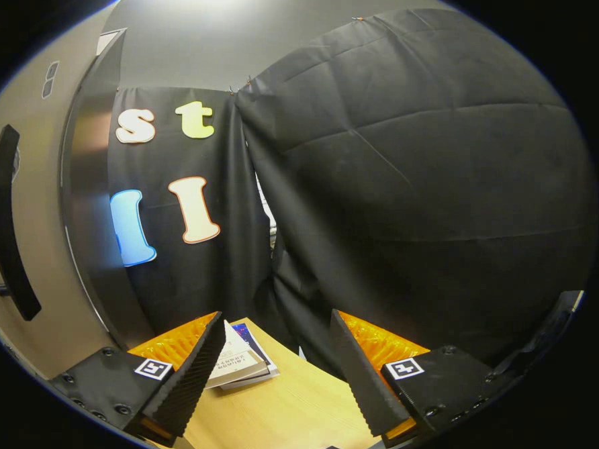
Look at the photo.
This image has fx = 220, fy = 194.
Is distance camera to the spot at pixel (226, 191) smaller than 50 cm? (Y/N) N
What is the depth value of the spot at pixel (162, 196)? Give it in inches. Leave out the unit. 28.4
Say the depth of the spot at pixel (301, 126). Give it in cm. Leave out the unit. 70.3
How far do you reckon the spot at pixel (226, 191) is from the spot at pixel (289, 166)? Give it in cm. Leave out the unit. 35.1
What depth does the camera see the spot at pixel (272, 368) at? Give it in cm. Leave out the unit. 48.8
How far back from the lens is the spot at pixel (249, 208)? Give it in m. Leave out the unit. 1.011
